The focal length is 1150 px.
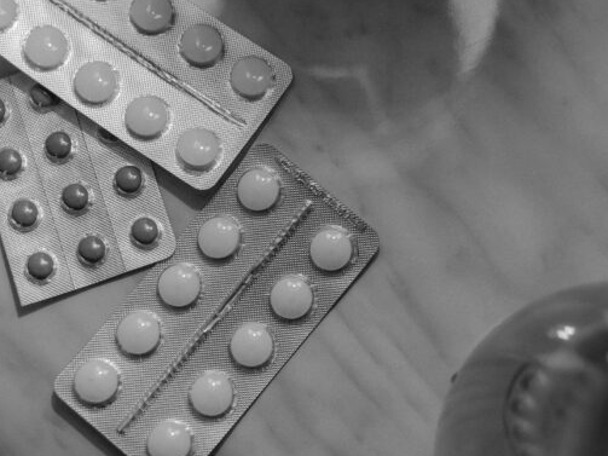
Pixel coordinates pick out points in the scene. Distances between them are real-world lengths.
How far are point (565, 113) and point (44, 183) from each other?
0.60ft

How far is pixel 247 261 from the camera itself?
1.32 feet

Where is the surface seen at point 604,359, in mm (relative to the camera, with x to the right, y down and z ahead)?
(80, 35, 303)

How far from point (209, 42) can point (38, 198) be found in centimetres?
8

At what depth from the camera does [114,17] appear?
41 cm

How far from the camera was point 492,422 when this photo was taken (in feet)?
1.05

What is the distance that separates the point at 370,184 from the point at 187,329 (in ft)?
0.26

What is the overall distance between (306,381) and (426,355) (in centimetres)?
4

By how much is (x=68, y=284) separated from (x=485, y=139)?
6.0 inches

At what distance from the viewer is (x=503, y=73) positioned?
1.32 ft

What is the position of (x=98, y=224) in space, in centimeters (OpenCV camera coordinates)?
(-7, 0, 40)

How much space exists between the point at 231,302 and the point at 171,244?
0.10ft

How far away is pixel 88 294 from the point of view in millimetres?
401

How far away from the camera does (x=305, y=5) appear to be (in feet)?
1.34

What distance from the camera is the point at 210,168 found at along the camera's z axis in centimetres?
40

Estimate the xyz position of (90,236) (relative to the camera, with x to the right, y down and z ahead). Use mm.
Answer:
(-74, 3, 400)

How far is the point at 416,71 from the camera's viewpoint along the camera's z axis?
40 centimetres

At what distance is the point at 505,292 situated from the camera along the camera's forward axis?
1.29 feet
